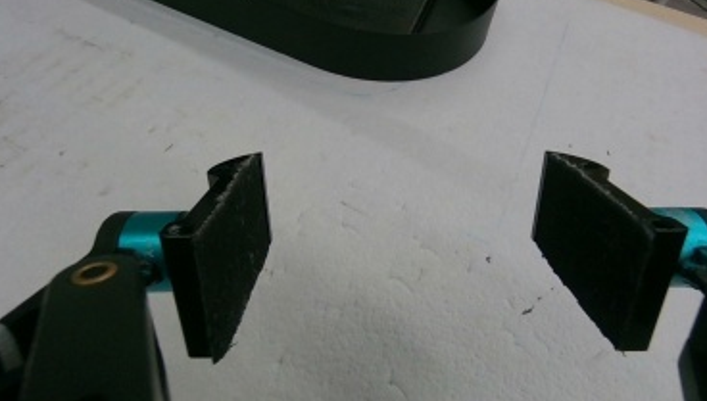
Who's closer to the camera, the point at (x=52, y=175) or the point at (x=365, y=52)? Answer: point at (x=52, y=175)
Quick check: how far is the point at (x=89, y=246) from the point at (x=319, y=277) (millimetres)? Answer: 88
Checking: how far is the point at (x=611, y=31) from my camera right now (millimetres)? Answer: 280
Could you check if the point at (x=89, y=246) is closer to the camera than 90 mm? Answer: No
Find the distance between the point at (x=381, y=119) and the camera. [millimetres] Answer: 211
